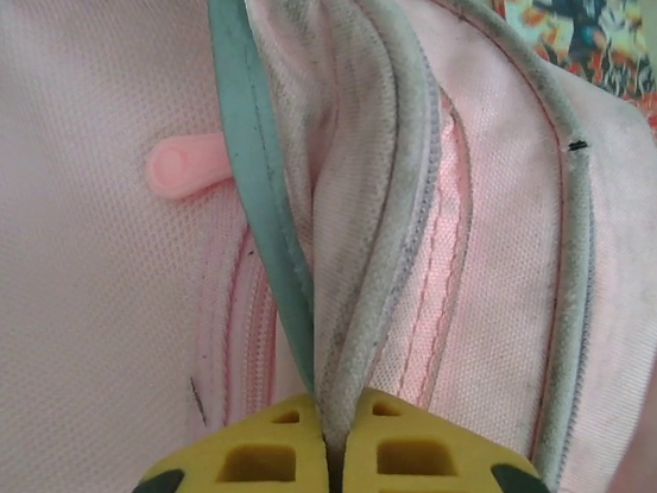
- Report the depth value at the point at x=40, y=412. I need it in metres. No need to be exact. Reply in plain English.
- The camera is separated from the point at x=40, y=412 by 0.13 m.
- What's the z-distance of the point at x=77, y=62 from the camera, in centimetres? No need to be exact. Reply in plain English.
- The point at x=77, y=62 lies at roughly 13 cm from the camera.
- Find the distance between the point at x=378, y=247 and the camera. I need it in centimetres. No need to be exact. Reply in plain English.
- The distance between the lens and the point at x=378, y=247 is 8 cm.
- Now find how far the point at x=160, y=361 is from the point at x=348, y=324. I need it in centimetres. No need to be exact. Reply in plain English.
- As the crow flies, the point at x=348, y=324 to the point at x=160, y=361 is 8 cm.
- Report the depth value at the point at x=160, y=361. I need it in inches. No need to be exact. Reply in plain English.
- Along the camera's viewing axis, the point at x=160, y=361 is 5 in out.
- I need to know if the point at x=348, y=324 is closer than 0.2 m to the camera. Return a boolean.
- True
